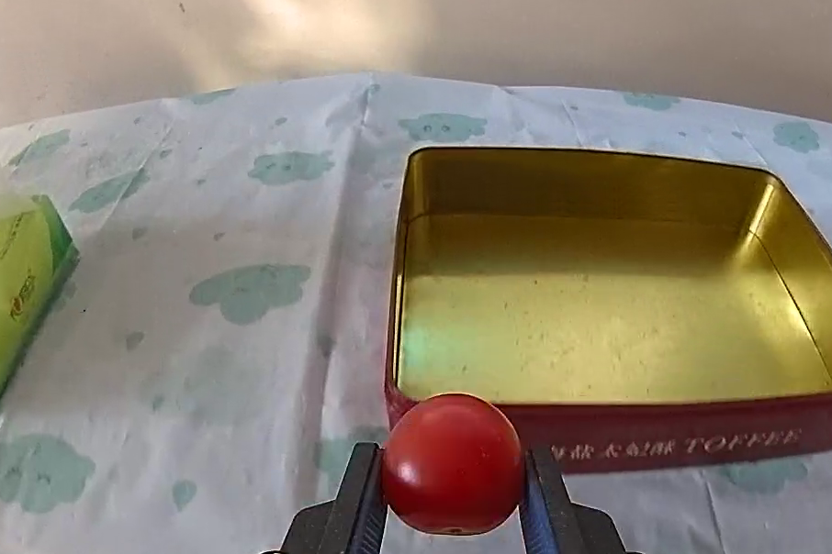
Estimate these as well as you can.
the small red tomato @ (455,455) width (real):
2.9 cm
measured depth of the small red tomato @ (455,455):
10.8 cm
